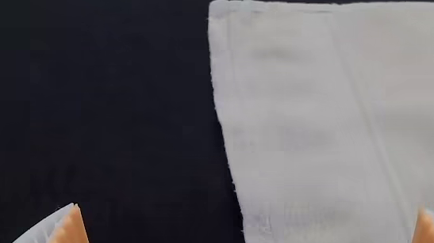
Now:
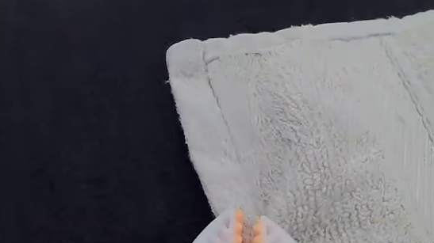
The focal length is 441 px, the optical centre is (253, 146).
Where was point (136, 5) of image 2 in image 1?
out of view
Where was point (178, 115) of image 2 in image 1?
[208, 21]
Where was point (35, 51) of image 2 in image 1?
out of view
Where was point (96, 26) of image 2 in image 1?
out of view
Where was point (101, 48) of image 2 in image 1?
out of view
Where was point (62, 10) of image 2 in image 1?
out of view
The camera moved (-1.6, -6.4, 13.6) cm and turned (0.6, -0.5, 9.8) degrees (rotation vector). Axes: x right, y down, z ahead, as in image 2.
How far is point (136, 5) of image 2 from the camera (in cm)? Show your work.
Same point in image 1: out of view, so can't triangulate
Depth ≈ 17.1 cm
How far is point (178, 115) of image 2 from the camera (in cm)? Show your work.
Same point in image 1: (208, 21)
Lens distortion: too large to triangulate
Depth ≈ 14.2 cm
